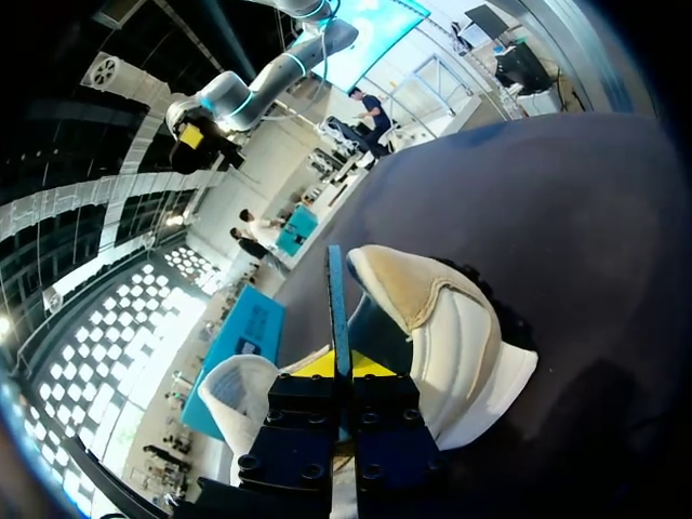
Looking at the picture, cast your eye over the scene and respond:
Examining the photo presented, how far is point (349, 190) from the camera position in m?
1.374

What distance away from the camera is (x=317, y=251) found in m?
0.771

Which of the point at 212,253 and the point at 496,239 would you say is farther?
the point at 212,253

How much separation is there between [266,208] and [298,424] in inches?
264.90

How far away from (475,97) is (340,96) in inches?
110.64

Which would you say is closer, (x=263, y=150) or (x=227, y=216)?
(x=263, y=150)

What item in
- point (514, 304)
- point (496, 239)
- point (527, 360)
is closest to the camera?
point (527, 360)

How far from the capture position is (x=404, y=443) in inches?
2.06

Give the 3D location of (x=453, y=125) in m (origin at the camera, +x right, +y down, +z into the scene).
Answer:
(1.350, -1.718, 2.214)

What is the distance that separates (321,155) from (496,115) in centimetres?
439.4

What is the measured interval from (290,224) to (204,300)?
21.364 feet

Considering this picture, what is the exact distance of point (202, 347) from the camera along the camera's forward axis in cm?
542.2

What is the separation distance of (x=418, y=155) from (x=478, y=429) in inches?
22.20

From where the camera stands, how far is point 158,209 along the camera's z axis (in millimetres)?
5225

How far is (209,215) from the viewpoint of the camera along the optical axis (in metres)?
6.249

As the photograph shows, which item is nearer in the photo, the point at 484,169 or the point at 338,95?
the point at 484,169

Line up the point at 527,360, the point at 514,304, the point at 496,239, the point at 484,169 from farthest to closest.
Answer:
the point at 484,169
the point at 496,239
the point at 514,304
the point at 527,360

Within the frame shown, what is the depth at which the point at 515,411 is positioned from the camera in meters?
0.084

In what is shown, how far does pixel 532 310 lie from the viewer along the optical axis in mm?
113

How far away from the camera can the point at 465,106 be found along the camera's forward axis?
2133 millimetres

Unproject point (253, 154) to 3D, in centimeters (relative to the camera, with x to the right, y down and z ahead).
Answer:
(-266.4, -324.9, 577.5)

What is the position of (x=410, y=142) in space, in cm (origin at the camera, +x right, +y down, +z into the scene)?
(104.4, -194.4, 315.0)

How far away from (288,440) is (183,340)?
739.8cm
